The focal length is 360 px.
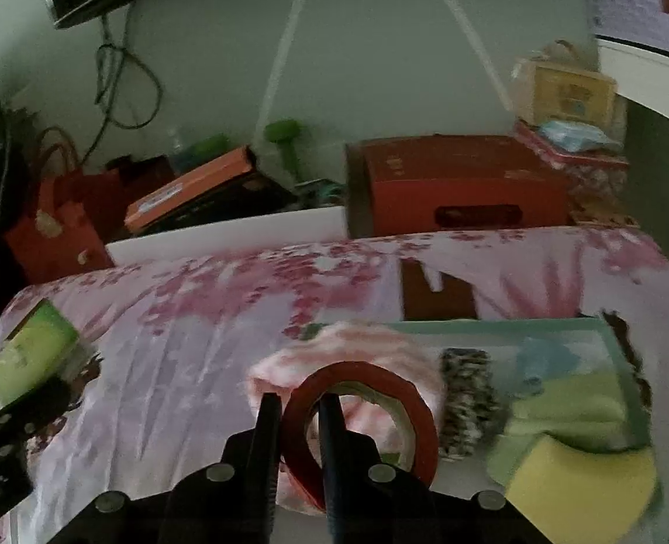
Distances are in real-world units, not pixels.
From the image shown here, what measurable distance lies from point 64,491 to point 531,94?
0.89m

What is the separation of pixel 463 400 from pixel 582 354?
0.17 m

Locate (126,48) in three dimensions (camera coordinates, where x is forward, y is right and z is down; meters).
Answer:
(0.588, -0.435, -0.515)

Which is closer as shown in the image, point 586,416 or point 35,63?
point 586,416

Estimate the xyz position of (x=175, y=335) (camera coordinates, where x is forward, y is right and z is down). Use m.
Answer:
(0.377, -0.180, 0.070)

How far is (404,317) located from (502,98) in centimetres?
59.3

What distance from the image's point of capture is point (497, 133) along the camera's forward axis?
2.291 feet

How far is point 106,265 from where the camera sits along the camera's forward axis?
563 millimetres

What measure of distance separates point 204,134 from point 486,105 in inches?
24.23

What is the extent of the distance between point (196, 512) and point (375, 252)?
414 millimetres

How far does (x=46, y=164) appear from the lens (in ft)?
1.83

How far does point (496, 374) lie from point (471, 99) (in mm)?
611

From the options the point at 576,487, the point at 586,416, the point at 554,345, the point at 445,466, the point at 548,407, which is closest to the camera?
the point at 576,487

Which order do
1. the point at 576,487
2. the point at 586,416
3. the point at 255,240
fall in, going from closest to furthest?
the point at 576,487
the point at 586,416
the point at 255,240

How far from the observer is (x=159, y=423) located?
282mm

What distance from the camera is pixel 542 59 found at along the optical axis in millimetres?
525

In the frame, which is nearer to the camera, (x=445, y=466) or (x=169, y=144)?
(x=445, y=466)

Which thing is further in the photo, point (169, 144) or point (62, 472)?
point (169, 144)

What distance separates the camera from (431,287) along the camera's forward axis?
1.265 feet

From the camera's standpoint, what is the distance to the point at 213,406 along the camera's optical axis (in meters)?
0.30

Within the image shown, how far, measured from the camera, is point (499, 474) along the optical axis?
0.19m

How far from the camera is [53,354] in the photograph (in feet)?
0.44

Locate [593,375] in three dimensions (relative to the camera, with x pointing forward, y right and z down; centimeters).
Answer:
(20.2, 18.8, 6.6)
